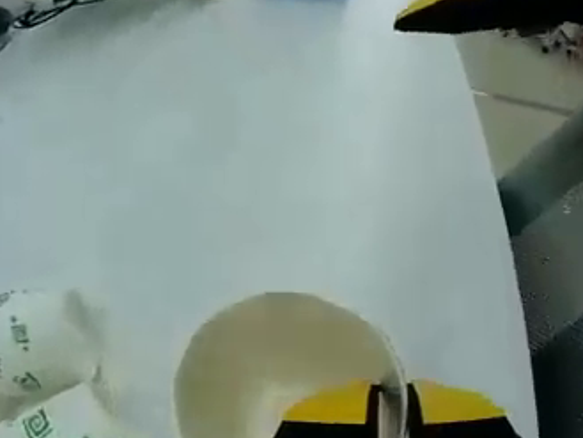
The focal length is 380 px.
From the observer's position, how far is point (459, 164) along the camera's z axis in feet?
0.982

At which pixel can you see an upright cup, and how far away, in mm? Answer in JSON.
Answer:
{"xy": [279, 376], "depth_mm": 131}

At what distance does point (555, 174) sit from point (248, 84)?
1.022 feet

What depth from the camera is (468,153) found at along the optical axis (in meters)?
0.308

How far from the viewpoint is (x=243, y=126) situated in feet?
1.104

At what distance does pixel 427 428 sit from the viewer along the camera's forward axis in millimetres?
74

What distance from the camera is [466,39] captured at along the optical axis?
2362mm

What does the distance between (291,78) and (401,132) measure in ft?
0.461

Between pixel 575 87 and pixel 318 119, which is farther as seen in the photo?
pixel 575 87

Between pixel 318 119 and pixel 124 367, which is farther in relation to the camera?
pixel 318 119

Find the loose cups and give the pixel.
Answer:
(13, 387)

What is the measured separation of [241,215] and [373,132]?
14.4 centimetres

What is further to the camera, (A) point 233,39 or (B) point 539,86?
(B) point 539,86

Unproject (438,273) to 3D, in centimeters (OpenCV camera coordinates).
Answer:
(9.6, 3.7, 23.2)

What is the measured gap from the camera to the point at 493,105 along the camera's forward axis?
1798 mm

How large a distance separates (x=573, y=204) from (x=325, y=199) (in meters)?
0.189

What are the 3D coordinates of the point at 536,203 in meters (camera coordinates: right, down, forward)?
(0.192, -0.012, 0.252)

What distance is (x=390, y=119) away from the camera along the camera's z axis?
1.115 ft

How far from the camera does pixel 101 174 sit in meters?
0.305

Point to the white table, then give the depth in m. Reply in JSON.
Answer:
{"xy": [202, 119], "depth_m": 0.346}
